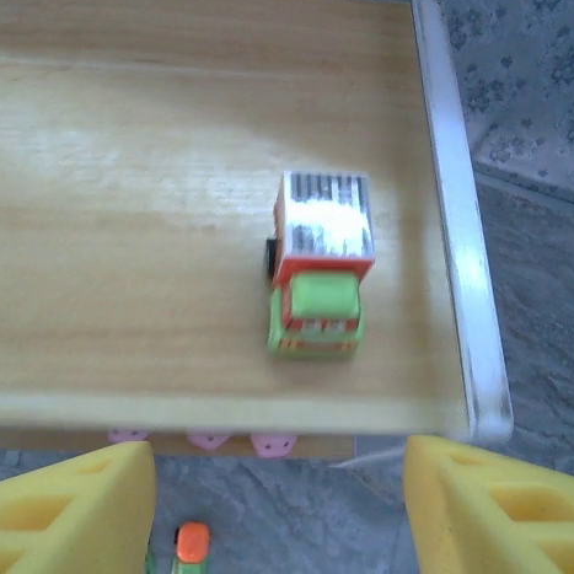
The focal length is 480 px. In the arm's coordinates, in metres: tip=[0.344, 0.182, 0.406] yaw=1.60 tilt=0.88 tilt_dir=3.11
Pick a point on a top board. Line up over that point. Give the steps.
Top board: pixel (101, 230)
Spot straight below the gripper: (250, 493)
Gap right in the picture: about -0.059 m
Gap up in the picture: about 0.082 m
Picture right, in the arm's axes = (cos(yaw), sin(yaw)) = (cos(1.60), sin(1.60)) = (-0.029, 1.000)
Picture up, in the arm's axes = (-sin(yaw), cos(yaw)) = (-1.000, -0.029)
Move = gap right * picture right + gap up * picture up = -0.059 * (-0.029, 1.000) + 0.082 * (-1.000, -0.029) = (-0.080, -0.061) m
New position = tip + move = (0.344, 0.182) + (-0.080, -0.061) = (0.264, 0.121) m
Length of the move = sqrt((-0.080)^2 + (-0.061)^2) = 0.101 m
Already lined up (within 0.02 m)? 0.101 >= 0.02, so no
